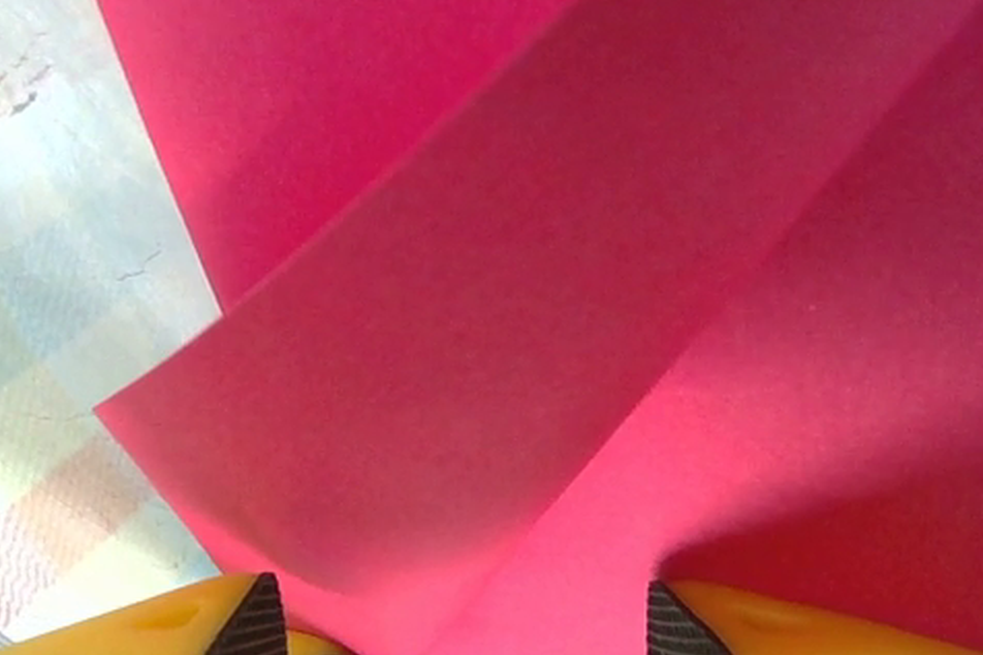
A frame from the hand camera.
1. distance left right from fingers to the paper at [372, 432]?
left by 10 millimeters
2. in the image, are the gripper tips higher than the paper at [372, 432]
no
